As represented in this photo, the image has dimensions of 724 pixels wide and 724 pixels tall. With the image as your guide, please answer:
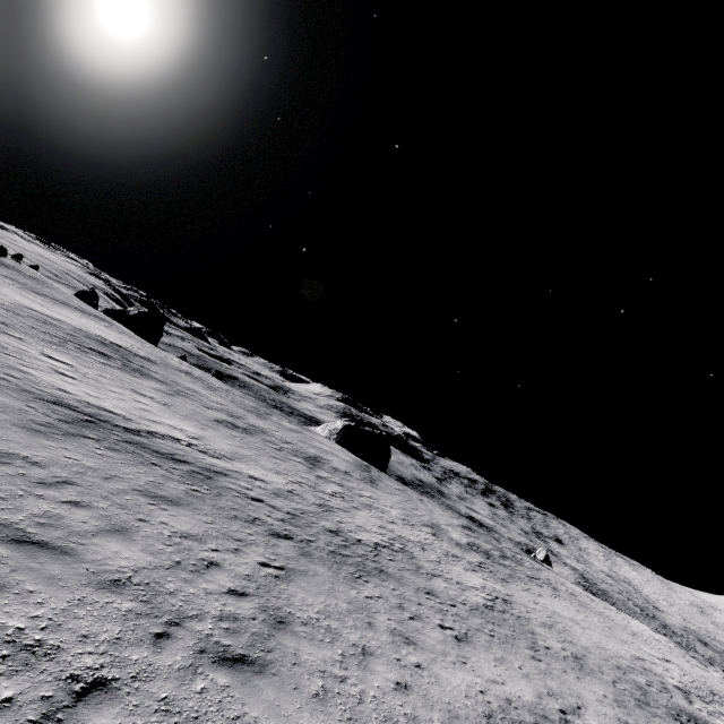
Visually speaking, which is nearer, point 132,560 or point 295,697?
point 295,697

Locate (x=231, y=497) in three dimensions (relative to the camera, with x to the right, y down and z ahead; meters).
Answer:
(-4.90, 5.07, 13.59)

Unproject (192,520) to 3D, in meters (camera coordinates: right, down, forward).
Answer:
(-4.78, 4.49, 10.23)

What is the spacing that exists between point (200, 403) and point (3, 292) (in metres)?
20.6

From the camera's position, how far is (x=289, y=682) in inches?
249

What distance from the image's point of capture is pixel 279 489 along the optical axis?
18031 mm

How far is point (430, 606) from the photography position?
13164 mm

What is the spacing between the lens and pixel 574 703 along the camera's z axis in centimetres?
1152

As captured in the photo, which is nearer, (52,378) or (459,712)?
(459,712)

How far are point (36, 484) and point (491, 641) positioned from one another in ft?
48.4

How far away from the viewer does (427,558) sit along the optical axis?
1961cm

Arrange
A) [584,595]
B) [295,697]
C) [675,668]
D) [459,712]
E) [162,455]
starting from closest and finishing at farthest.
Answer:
[295,697], [459,712], [162,455], [675,668], [584,595]

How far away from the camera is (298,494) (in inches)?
738

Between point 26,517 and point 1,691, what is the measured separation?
382cm

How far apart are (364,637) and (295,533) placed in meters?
5.09

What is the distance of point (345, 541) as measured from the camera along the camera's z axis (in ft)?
50.6

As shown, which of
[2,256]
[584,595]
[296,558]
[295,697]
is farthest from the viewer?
[2,256]

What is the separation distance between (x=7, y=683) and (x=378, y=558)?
518 inches

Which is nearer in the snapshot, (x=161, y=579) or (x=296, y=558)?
(x=161, y=579)

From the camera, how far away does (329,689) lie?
6680mm

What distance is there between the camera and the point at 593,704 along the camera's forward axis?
12.2 meters

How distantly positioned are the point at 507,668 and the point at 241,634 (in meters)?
9.49

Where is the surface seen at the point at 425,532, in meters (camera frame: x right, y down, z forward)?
(4.66, 12.42, 26.41)
